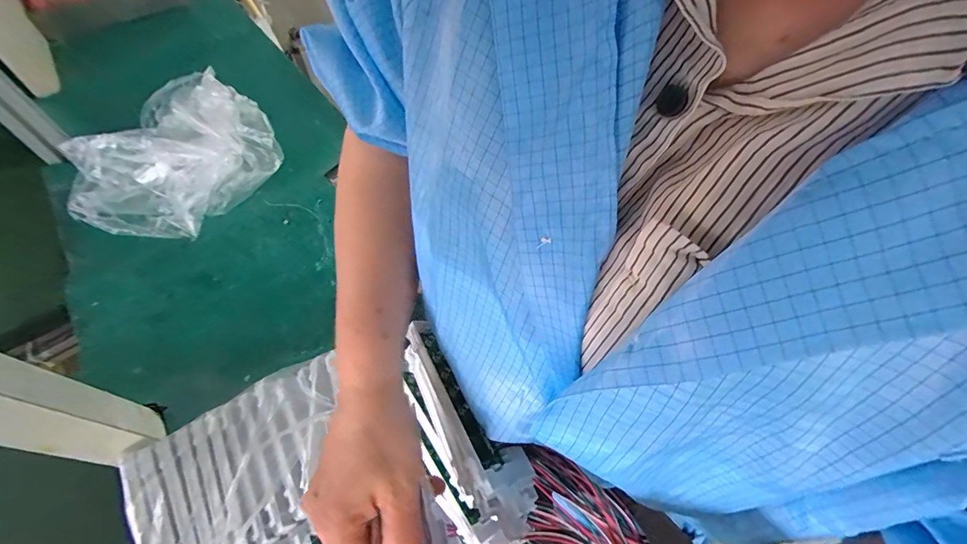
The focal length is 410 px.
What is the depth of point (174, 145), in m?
0.60
